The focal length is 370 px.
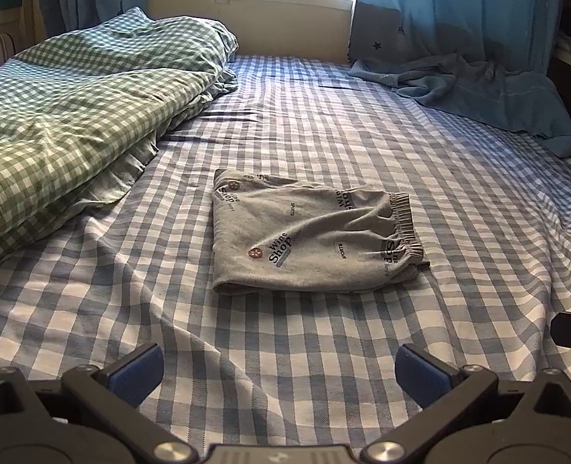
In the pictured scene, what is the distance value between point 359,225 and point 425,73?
1.02 metres

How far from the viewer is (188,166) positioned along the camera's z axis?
1.990ft

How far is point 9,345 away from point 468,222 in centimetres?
68.7

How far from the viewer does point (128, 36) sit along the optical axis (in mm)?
826

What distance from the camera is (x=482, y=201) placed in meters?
0.64

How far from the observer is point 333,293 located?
41.0 cm

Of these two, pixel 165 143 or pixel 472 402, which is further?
pixel 165 143

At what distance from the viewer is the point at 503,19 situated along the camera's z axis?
3.895ft

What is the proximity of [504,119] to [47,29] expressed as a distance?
1.74 metres

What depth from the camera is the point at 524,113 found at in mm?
1133

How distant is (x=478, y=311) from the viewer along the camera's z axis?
41.4 centimetres

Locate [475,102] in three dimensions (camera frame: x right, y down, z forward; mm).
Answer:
(701, -491, 1154)

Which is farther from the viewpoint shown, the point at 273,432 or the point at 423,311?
the point at 423,311

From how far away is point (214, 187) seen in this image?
1.698 feet

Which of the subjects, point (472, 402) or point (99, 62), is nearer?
point (472, 402)

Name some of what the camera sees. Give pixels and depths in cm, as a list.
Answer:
- green checked duvet (32, 124): 43.4 cm
- blue checked bed sheet (324, 139): 74.5 cm
- blue curtain (471, 80): 125.6 cm

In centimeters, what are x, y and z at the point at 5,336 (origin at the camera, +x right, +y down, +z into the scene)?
(-30.8, 10.8, 29.8)

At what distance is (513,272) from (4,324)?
69.9cm
